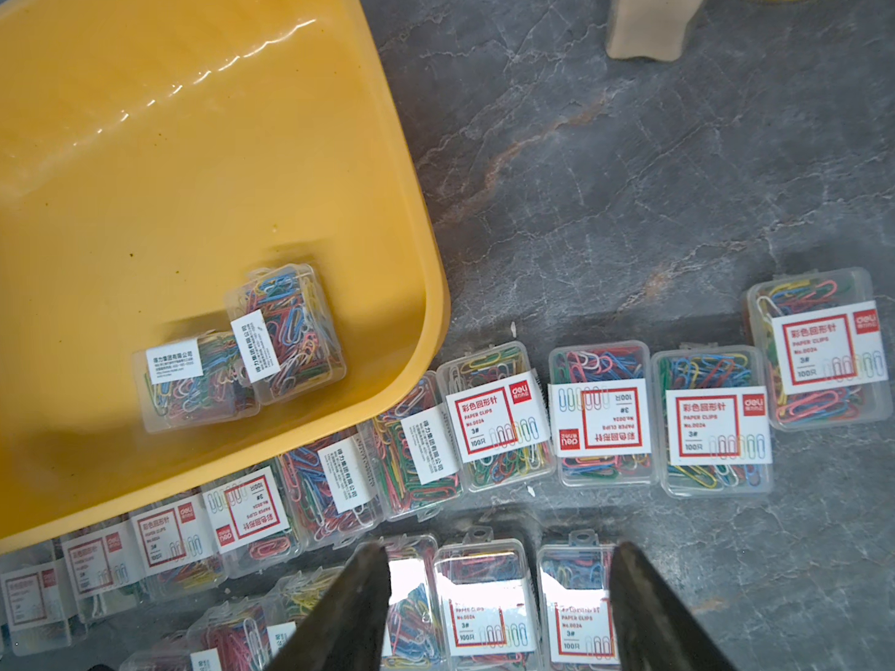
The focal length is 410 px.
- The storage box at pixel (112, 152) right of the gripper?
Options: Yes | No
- No
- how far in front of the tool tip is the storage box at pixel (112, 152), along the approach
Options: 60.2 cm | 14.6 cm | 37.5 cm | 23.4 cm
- 23.4 cm
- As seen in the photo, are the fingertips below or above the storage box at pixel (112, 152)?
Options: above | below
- below
